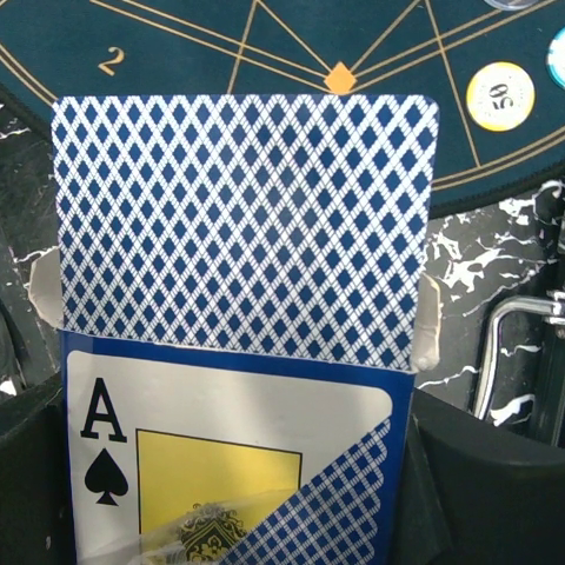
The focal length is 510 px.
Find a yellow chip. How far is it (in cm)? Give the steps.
Position in the image: (503, 88)
Edges: (500, 61), (500, 131)
Apparent span = 131 − 61 = 70 px
Actual span ≈ 4.1 cm
Depth = focal length × actual span ÷ apparent span = 510 × 4.1 ÷ 70 = 29.9 cm
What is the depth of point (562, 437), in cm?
29.9
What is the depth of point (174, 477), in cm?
9.3
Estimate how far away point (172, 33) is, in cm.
31.0
